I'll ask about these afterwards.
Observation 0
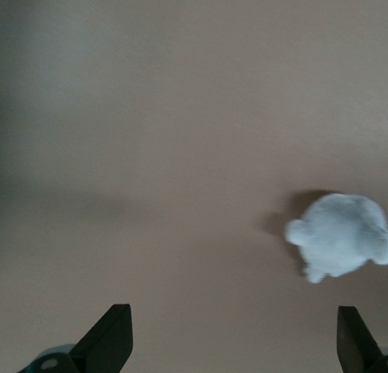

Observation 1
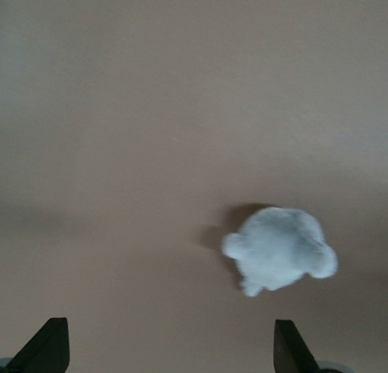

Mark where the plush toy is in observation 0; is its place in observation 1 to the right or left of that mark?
Left

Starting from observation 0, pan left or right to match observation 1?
Right

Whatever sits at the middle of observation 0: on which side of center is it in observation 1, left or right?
Left

